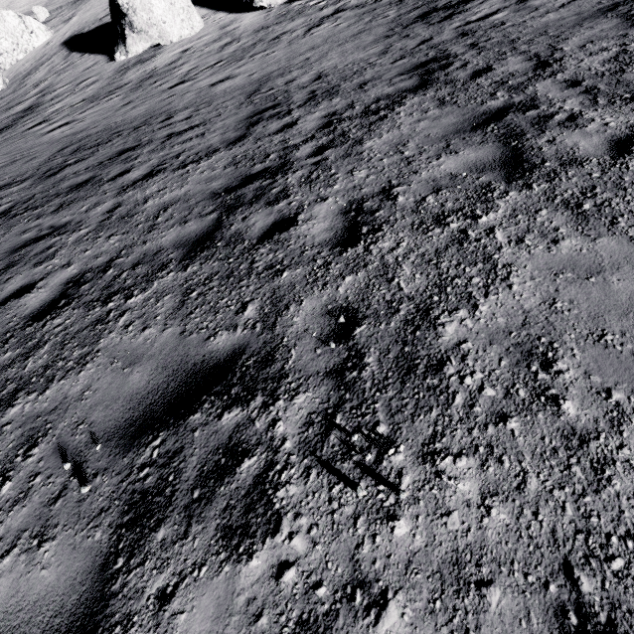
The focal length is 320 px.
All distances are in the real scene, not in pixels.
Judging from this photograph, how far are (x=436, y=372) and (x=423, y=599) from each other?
49.7 inches

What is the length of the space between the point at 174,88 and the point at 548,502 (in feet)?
56.4

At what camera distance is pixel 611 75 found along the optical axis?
493 cm

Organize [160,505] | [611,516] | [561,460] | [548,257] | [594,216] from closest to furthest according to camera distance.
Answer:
1. [611,516]
2. [561,460]
3. [160,505]
4. [548,257]
5. [594,216]

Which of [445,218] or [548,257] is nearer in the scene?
[548,257]

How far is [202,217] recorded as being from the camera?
16.4ft

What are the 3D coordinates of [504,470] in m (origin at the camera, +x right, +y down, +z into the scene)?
(1.06, 0.86, 1.79)

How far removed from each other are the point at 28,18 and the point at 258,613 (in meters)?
49.6

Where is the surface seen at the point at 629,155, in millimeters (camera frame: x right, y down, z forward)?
(3388, -1749, 3439)

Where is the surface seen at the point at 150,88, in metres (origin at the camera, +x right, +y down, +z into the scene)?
(-7.52, -10.33, 14.40)

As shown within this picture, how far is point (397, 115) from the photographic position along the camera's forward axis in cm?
590

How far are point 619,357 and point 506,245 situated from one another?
1306 mm

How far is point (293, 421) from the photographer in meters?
2.28

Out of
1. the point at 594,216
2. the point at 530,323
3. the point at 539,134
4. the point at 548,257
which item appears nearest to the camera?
the point at 530,323

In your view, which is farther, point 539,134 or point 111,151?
point 111,151

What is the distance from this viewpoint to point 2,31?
96.8ft

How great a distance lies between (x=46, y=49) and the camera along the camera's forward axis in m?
29.6

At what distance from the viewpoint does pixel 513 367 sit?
2.16 meters

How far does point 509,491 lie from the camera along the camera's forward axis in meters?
1.72

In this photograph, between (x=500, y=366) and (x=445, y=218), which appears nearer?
(x=500, y=366)

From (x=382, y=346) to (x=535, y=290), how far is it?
1.30 meters

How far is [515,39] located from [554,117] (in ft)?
16.1

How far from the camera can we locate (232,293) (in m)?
3.47
